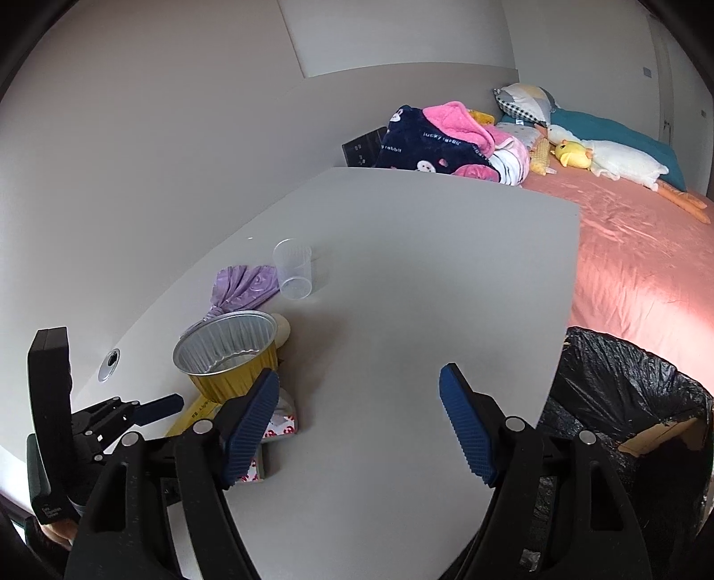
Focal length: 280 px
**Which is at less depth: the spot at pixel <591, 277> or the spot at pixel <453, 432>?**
spot at pixel <453, 432>

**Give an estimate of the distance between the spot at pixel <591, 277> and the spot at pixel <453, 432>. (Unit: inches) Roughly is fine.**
29

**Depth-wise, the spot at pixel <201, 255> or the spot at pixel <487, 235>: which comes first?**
spot at pixel <487, 235>

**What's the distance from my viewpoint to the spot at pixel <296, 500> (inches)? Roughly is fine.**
6

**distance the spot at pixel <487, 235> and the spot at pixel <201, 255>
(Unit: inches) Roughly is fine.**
17

